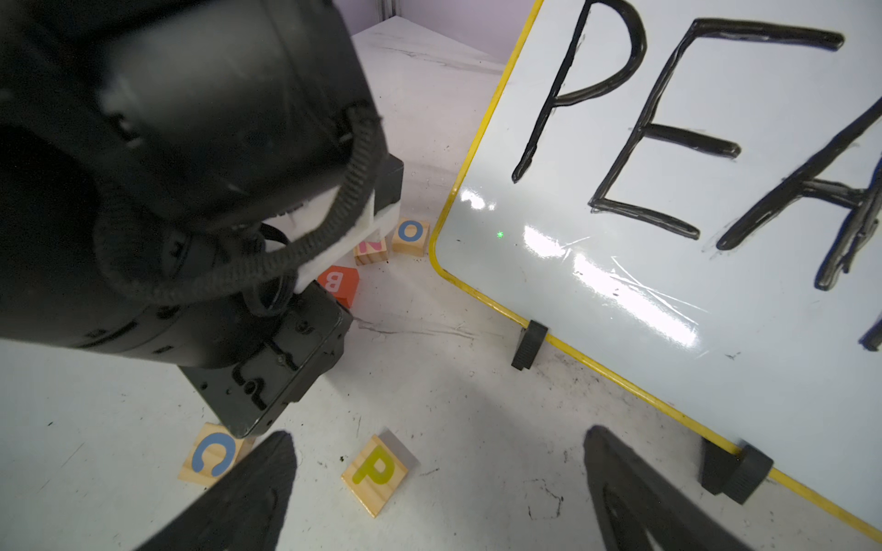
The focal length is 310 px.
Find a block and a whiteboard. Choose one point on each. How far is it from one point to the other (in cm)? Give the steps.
Block: pixel (375, 473), depth ≈ 18.8 cm
Whiteboard: pixel (712, 306), depth ≈ 19.4 cm
Difference across the image ≈ 23.1 cm
Depth difference = 19.4 - 18.8 = 0.6 cm
Straight-line distance = √(difference across the image² + depth difference²) = √(23.1² + 0.6²) = 23.1 cm
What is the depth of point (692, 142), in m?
0.198
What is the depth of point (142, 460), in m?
0.200
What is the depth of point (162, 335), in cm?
10.0
